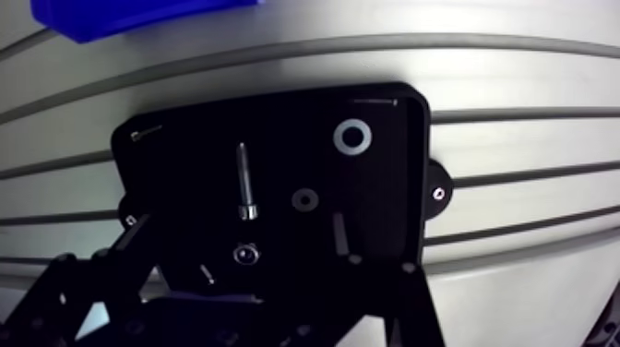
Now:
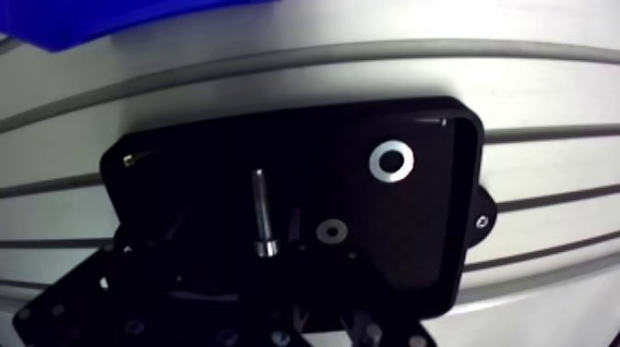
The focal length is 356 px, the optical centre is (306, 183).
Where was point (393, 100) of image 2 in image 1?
[353, 85]
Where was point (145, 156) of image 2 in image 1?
[150, 132]
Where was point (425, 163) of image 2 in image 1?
[382, 139]
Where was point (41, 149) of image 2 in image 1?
[58, 130]
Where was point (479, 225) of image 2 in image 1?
[436, 197]
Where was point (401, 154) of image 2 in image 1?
[361, 131]
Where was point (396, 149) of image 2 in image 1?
[356, 127]
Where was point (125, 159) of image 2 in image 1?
[132, 135]
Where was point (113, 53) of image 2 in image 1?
[125, 47]
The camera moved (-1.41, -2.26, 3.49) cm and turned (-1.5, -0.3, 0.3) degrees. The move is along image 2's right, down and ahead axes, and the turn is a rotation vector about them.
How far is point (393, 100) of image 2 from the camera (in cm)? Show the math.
Match in image 1: (353, 85)
Lens distortion: small
With the camera's turn undone = (353, 85) rotated by (1.5, 0.3, -0.3) degrees = (355, 75)
Parallax in x = 355 - 393 = -38 px
Pixels from centre = 355 - 306 = 49 px
Depth = (focal length × move right - pixels from centre × move ahead) / parallax = (356 × (-1.41) - 49 × 3.49) / (-38) = (-501.96 - 171.01) / (-38) = -672.97 / (-38) = 17.7 cm
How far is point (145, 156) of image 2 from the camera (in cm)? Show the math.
Match in image 1: (150, 132)
Lens distortion: too large to triangulate
Depth by eye ≈ 17.4 cm
